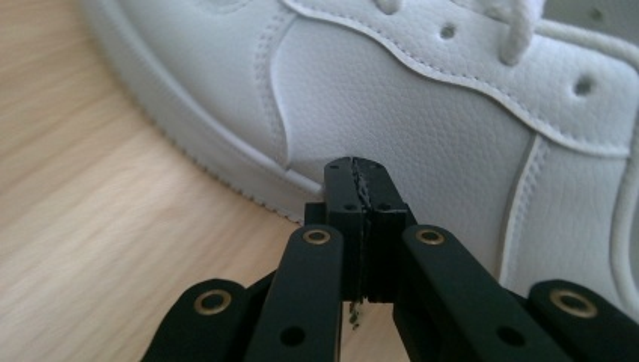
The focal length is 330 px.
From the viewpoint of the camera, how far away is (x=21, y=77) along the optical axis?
0.117 meters

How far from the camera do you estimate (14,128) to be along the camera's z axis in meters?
0.110

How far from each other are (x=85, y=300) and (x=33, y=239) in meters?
0.025

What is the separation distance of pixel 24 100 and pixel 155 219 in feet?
0.204

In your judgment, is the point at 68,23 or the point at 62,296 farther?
the point at 68,23

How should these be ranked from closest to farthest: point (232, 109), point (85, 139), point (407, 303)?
point (407, 303) → point (232, 109) → point (85, 139)

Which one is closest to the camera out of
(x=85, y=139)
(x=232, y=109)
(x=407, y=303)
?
(x=407, y=303)

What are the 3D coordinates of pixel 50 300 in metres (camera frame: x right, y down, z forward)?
(-0.081, 0.036, 0.098)

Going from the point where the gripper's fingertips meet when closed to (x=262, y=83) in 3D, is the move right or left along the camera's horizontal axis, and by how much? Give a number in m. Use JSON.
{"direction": "left", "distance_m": 0.026}

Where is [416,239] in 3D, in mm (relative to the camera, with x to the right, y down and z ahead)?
(21, 13, 71)

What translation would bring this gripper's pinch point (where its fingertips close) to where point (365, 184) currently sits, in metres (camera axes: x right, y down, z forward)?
(0.003, -0.001, -0.021)

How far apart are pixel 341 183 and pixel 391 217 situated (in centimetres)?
1.8

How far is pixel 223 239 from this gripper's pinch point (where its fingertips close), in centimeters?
5.1

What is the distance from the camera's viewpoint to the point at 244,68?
9.2cm

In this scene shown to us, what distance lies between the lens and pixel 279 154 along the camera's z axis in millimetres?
101

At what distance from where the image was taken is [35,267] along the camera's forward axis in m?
0.100

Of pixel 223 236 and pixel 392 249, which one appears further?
pixel 223 236

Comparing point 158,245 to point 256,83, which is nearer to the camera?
point 256,83

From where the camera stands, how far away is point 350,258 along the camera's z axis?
79 mm

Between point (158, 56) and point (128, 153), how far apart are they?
1.69 inches

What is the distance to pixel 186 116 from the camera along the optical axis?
103 millimetres

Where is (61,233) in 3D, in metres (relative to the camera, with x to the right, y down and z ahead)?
(-0.084, 0.017, 0.105)

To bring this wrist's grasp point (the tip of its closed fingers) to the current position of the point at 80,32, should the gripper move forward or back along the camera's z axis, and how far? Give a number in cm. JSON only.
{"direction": "forward", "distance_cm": 1.9}

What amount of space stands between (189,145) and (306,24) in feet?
0.201

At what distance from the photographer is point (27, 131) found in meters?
0.112

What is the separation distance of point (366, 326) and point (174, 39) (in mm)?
121

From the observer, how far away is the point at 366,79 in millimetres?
94
